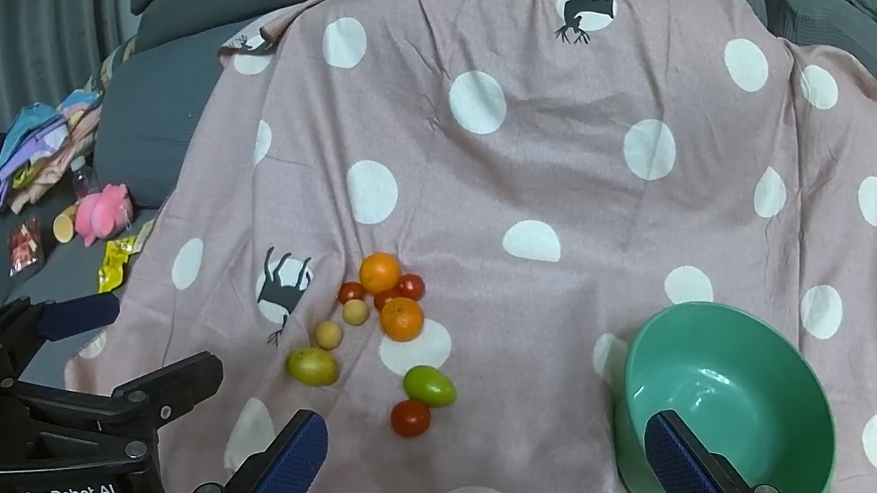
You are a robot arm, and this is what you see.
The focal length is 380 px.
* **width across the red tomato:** 0.033 m.
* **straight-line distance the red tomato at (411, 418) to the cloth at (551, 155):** 0.305 m.
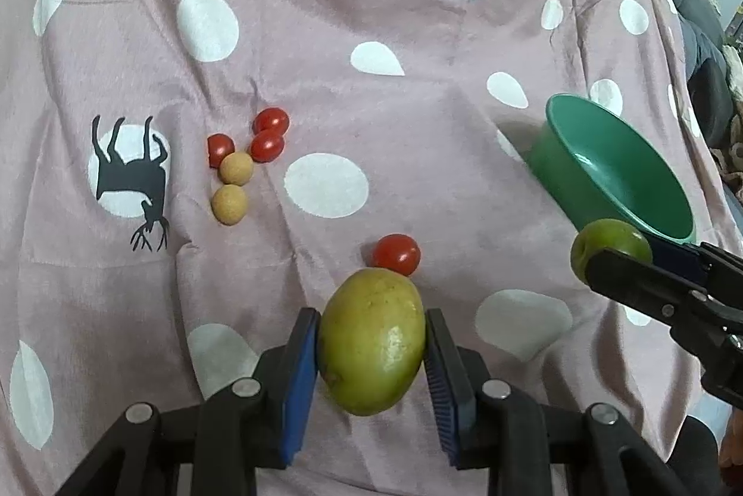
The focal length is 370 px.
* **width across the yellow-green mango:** 0.031 m.
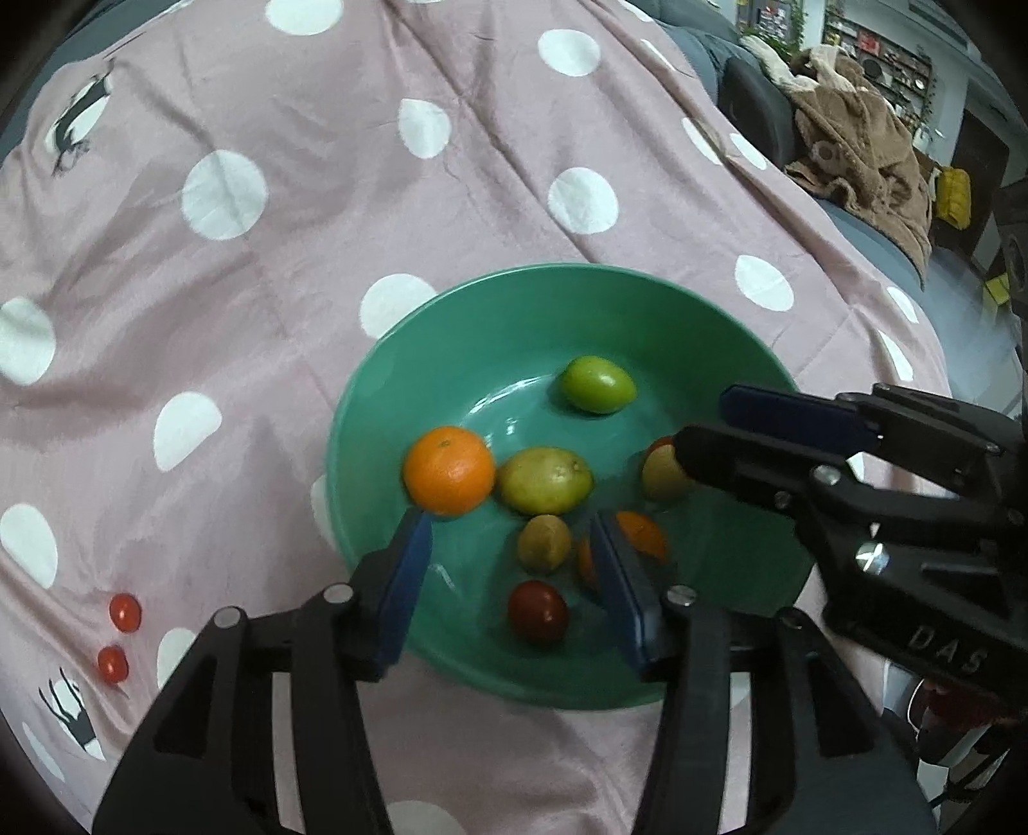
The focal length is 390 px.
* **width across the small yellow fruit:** 0.026 m.
